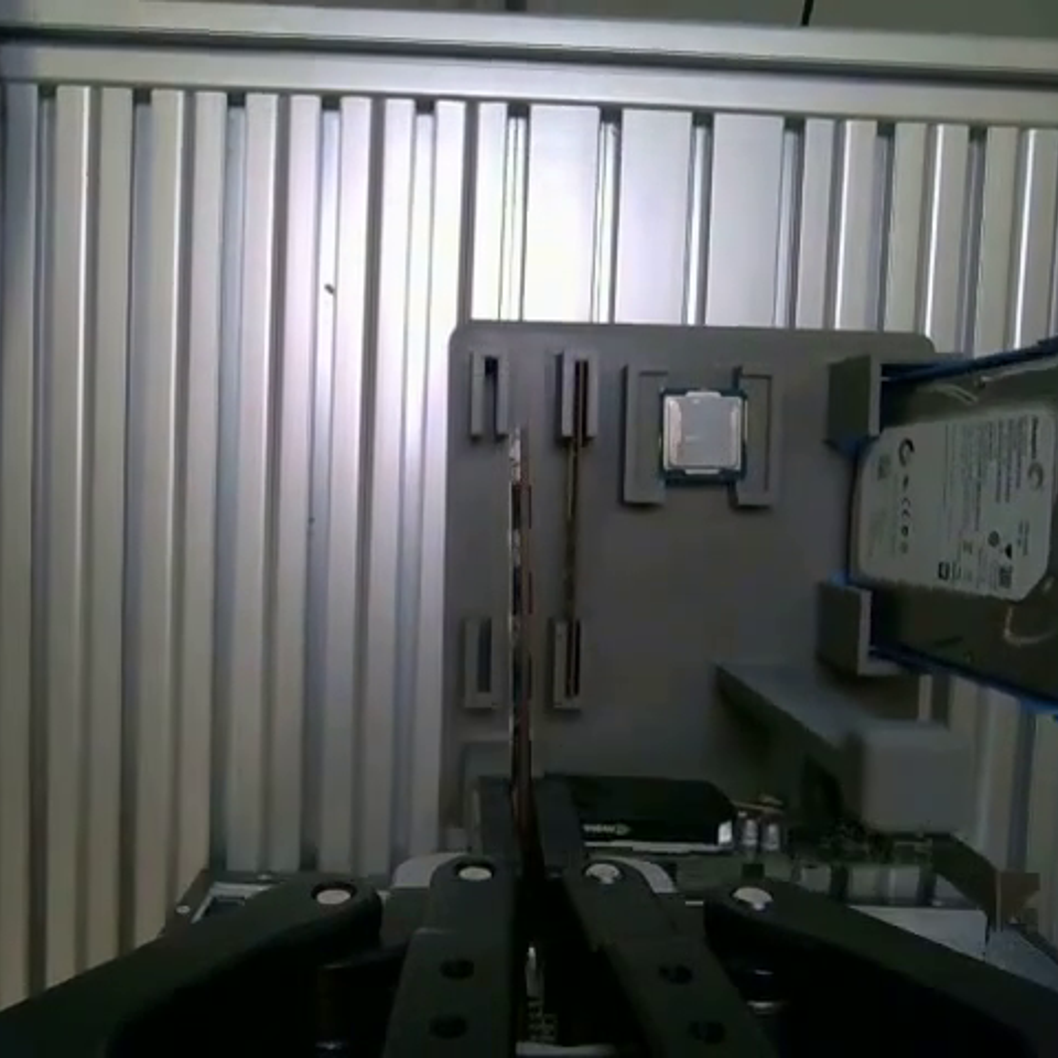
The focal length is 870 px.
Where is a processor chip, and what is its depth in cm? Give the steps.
Location: (704, 419)
Opposite edges: (703, 391), (703, 477)
Size in pixels = 477 - 391 = 86 px
True size ≈ 3.5 cm
Depth = focal length × true size / size in pixels = 870 × 3.5 / 86 = 35.4 cm
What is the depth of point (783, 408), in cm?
36.2
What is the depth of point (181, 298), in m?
0.365
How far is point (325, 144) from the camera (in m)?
0.363
